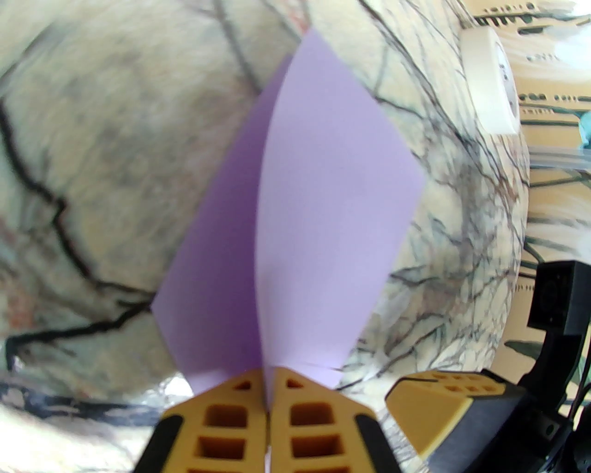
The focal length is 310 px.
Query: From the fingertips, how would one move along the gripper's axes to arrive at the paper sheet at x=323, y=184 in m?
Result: 0.029 to the right, then 0.044 up, then 0.050 forward
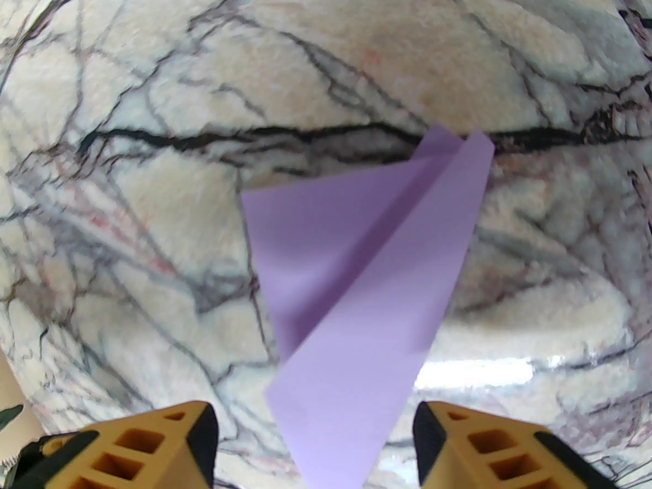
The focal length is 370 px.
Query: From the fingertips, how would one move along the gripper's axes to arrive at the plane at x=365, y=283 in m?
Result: 0.012 to the right, then 0.011 up, then 0.035 forward
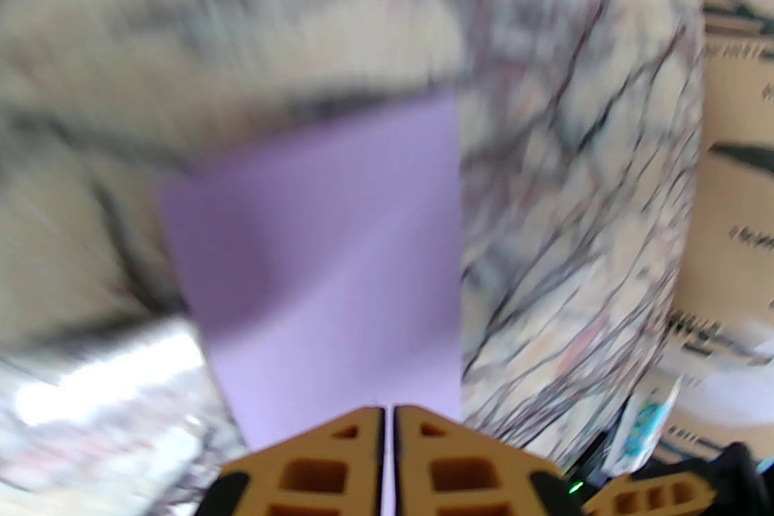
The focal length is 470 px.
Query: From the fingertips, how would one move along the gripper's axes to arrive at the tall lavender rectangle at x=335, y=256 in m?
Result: 0.008 to the left, then 0.007 up, then 0.048 forward
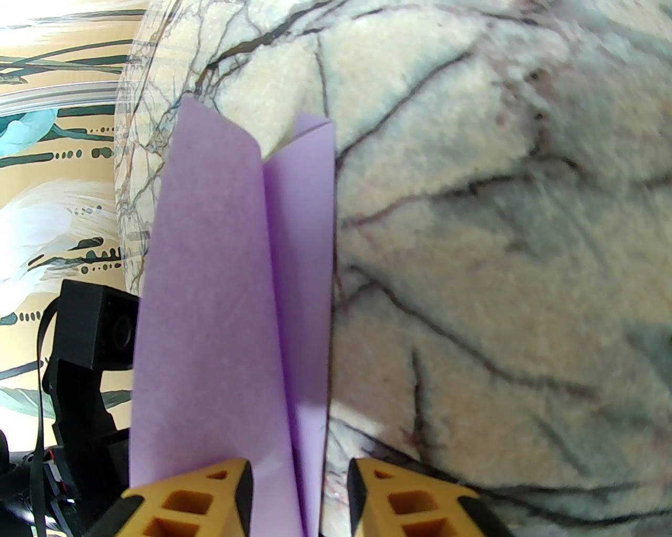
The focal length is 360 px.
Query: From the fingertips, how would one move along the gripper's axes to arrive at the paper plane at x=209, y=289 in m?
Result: 0.027 to the left, then 0.039 up, then 0.021 forward
